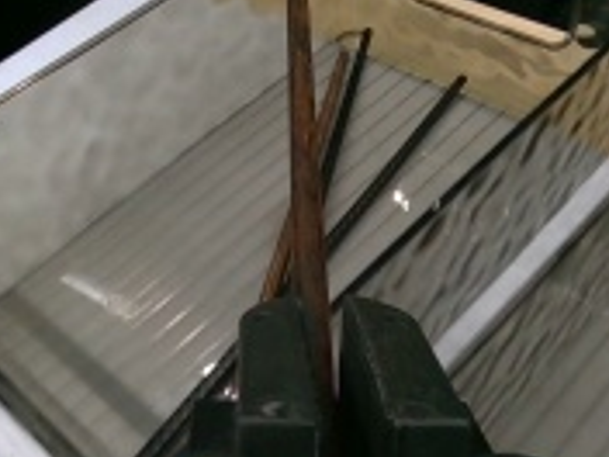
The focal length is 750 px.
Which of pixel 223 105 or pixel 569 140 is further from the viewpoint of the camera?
pixel 223 105

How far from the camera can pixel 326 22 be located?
1.282ft

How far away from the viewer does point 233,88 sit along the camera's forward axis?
35.5 centimetres

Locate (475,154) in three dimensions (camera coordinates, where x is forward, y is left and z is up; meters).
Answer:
(0.334, -0.072, 0.031)

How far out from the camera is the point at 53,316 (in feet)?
0.951

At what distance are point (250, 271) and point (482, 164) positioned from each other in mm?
110

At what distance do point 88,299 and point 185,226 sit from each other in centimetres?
5.1

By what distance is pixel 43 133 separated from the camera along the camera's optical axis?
285 millimetres

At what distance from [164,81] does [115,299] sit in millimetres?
96

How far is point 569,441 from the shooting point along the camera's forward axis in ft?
0.787

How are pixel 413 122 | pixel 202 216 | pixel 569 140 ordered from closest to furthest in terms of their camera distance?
pixel 569 140
pixel 202 216
pixel 413 122

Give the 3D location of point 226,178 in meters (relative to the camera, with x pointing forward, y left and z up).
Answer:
(0.333, 0.035, 0.022)

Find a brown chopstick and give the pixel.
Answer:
(299, 95)

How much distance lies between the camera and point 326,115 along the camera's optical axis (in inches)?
13.81

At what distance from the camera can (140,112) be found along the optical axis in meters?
0.318

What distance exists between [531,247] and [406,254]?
4.24 inches

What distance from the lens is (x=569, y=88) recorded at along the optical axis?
244mm
